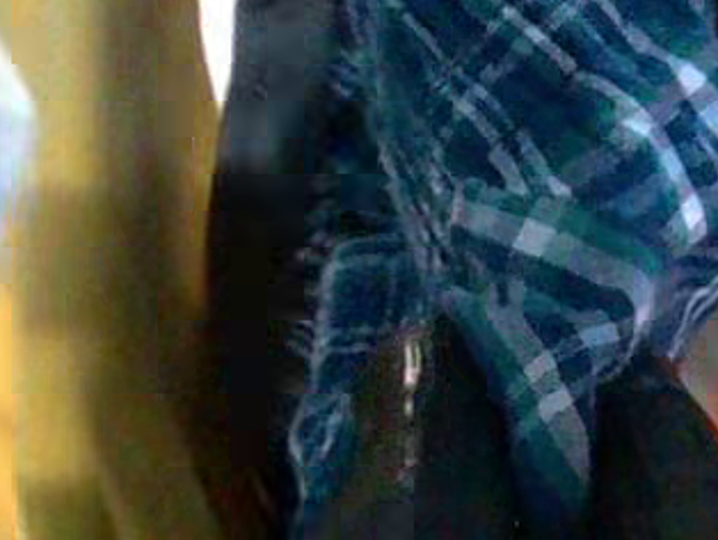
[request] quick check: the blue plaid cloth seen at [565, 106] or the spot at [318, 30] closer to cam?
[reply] blue plaid cloth seen at [565, 106]
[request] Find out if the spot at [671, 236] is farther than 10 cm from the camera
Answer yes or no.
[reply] no
